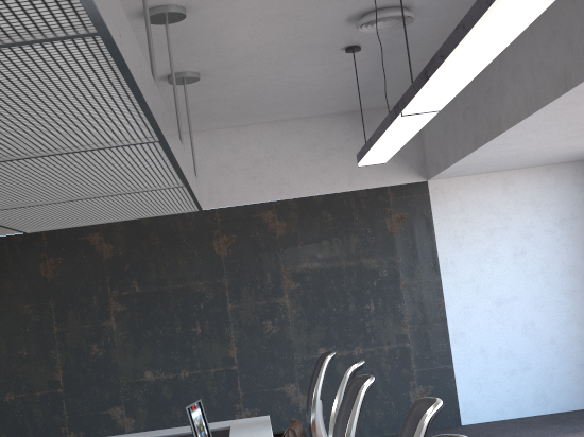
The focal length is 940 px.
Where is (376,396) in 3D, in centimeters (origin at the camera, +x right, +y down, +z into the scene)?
(86, 182, 963)

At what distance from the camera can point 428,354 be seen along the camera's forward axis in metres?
9.69

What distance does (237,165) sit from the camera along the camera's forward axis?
976 cm

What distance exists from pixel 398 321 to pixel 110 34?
25.2ft

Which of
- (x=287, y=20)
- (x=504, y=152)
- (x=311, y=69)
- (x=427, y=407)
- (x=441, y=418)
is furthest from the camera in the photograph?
(x=441, y=418)

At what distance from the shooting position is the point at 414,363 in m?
9.68

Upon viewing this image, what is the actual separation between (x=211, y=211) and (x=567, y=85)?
4837 millimetres

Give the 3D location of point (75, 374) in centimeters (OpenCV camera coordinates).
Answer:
(-221, 160, 951)

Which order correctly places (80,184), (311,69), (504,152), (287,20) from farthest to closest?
(504,152)
(311,69)
(287,20)
(80,184)

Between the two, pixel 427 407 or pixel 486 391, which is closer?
pixel 427 407

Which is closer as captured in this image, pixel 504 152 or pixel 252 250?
pixel 504 152

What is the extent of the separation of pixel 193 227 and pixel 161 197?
3.53 metres

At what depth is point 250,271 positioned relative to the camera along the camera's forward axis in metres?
9.68

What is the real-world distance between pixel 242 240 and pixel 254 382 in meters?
1.46

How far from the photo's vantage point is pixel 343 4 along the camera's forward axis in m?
6.03

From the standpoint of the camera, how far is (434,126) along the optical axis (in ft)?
30.2

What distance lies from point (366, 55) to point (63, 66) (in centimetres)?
505

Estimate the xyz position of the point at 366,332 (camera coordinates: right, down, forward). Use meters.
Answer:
(0.77, 1.17, 9.68)

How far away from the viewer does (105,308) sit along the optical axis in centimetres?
957

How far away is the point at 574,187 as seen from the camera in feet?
32.5

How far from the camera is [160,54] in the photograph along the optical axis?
6.58 metres

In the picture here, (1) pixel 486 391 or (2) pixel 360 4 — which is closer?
(2) pixel 360 4

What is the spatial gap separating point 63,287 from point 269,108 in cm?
281
